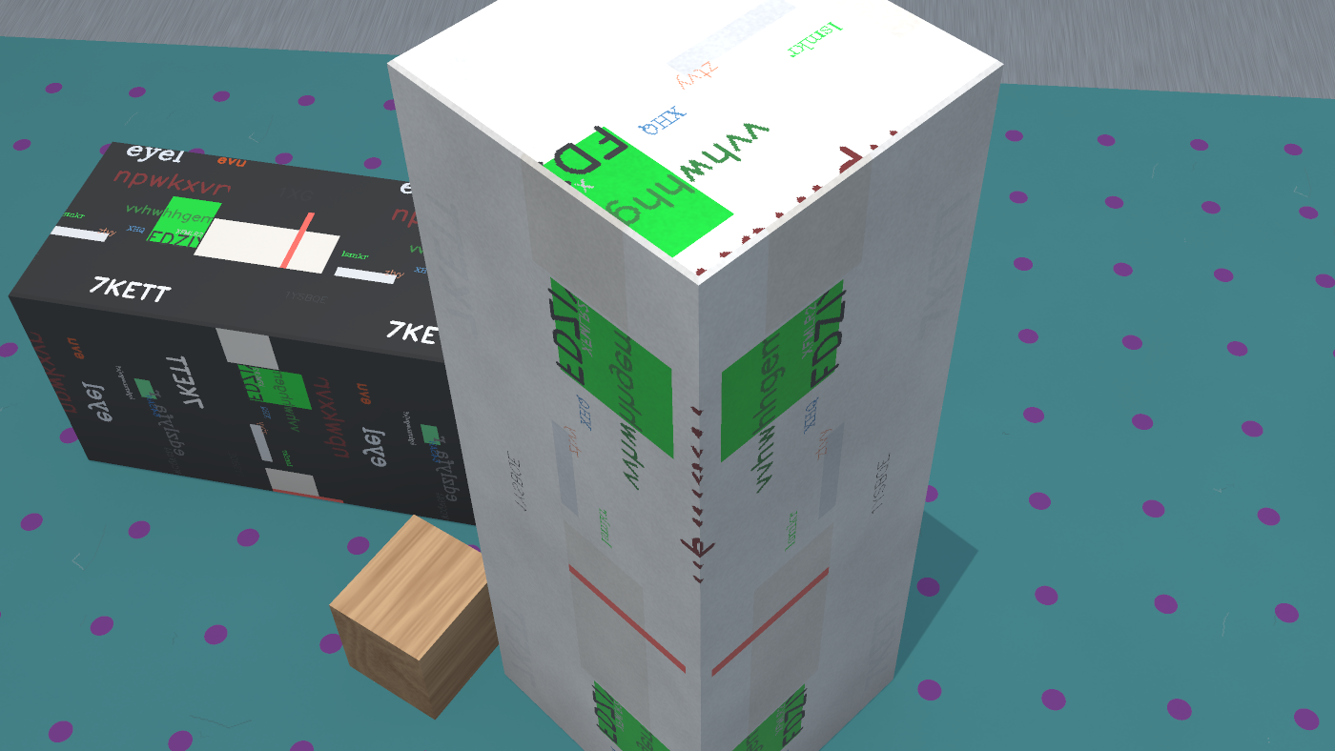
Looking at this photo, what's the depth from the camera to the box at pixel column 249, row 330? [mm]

410 mm

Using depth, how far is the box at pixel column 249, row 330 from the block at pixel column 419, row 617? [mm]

88 mm

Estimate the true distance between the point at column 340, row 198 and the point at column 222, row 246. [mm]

36 mm

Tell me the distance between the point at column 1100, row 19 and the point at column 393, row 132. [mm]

1404 mm

